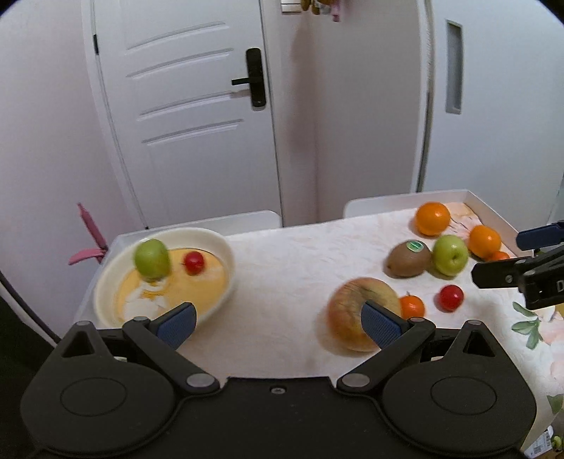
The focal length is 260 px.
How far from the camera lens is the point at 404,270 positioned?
304 mm

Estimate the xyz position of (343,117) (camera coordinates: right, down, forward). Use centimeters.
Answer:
(21.5, -42.1, 78.1)

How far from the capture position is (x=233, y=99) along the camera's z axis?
3.401ft

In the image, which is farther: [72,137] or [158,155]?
[158,155]

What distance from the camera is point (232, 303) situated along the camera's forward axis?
0.311 metres

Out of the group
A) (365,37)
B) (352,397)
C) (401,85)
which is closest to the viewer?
(352,397)

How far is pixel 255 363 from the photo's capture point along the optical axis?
24.5cm

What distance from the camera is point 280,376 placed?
231 mm

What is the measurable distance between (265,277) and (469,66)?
22.53 inches

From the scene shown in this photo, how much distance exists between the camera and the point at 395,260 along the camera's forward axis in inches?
12.15

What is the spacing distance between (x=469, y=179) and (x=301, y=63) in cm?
87.2

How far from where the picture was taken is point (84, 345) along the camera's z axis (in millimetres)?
74

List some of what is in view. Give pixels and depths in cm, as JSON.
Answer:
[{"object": "cream plate", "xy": [106, 278], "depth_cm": 31.4}, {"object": "white door", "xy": [197, 106], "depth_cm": 102.8}, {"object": "small red tomato", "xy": [194, 262], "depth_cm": 33.7}, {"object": "large yellowish apple", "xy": [346, 311], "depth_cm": 21.9}, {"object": "green apple", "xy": [153, 257], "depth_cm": 31.9}]

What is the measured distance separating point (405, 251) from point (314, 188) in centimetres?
110.2

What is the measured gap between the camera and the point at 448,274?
0.963 feet

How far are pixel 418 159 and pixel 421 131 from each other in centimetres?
6.0

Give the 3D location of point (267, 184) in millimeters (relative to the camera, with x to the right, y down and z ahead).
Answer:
(-59, -305, 1316)

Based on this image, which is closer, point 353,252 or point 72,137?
point 353,252
